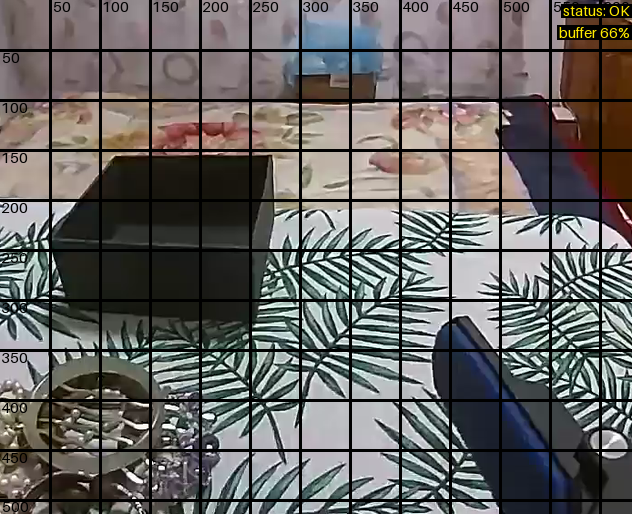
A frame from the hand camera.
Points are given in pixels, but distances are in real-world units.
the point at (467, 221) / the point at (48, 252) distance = 0.332 meters
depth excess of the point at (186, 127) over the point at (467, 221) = 0.950 meters
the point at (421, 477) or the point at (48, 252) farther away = the point at (48, 252)
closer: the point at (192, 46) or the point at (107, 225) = the point at (107, 225)
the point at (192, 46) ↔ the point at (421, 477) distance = 2.136 meters
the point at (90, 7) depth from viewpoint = 1.985 meters
